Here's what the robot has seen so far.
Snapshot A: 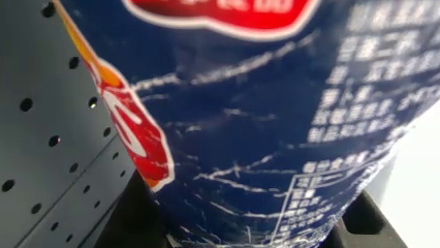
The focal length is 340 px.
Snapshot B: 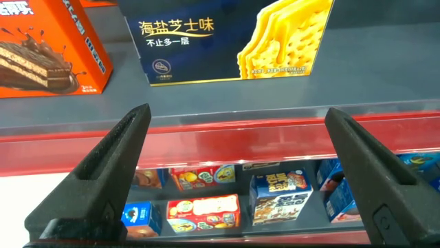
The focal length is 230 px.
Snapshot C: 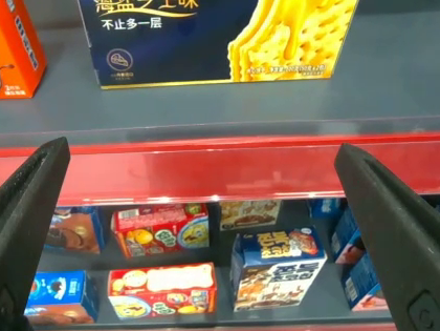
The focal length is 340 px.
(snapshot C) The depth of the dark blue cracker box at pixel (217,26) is 261 millimetres.
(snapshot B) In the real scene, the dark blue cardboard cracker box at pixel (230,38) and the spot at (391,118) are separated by 185 millimetres, point to point.
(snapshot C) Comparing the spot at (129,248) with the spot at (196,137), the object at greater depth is the spot at (129,248).
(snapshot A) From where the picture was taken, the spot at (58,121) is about 135 millimetres away.
